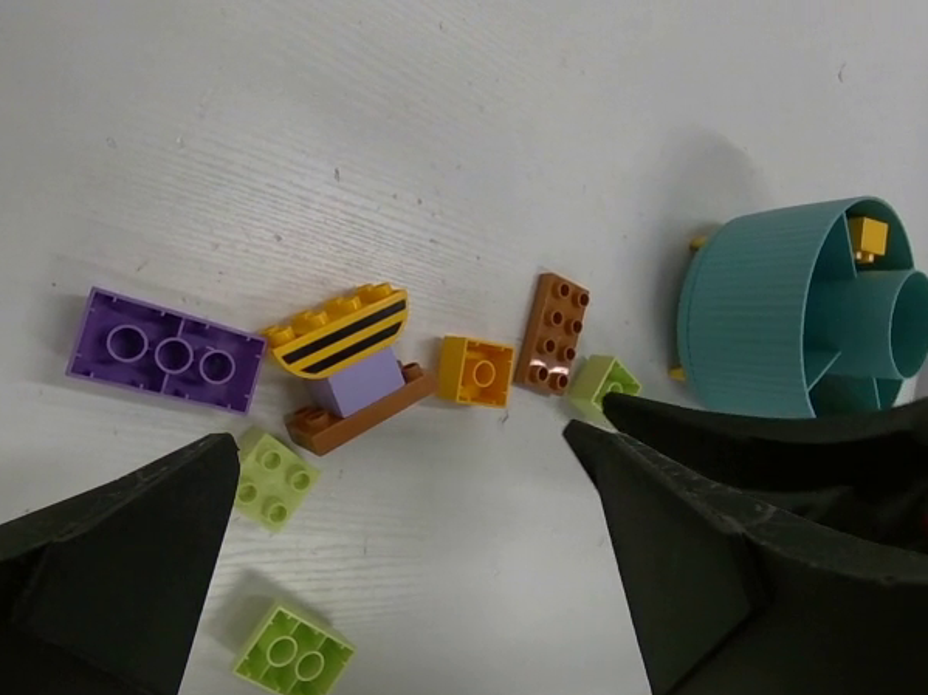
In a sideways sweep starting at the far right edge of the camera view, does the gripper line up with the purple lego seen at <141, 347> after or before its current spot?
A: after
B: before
A
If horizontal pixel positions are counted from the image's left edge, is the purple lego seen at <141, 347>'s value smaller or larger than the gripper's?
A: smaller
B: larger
A
